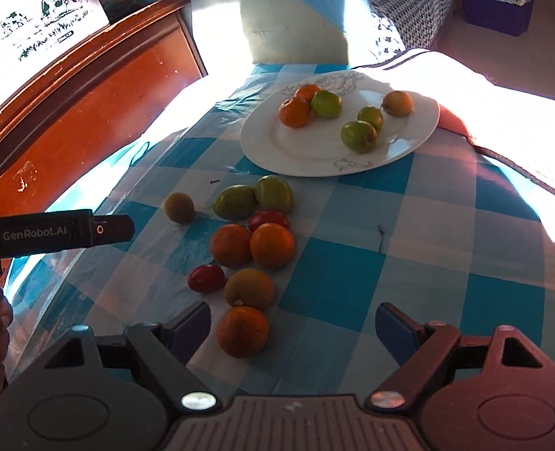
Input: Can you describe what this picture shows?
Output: A dark gripper is held over a checked tablecloth with small round fruits scattered on it, and a plate holding more fruits sits behind them.
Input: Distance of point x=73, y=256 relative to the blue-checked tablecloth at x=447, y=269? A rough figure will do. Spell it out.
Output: Three hundred sixty-four millimetres.
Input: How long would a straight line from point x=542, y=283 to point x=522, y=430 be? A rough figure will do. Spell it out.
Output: One hundred seventy-one millimetres.
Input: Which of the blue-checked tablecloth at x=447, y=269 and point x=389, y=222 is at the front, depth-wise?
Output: The blue-checked tablecloth at x=447, y=269.
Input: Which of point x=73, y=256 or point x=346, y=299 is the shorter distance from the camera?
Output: Point x=346, y=299.
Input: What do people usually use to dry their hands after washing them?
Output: A towel
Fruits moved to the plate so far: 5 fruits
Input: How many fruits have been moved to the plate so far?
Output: So far, 5 fruits have been moved to the plate.
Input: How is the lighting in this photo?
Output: Bright sunlight falls on parts of the scene, leaving some areas washed out and the rest in shade.
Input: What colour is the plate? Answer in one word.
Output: White
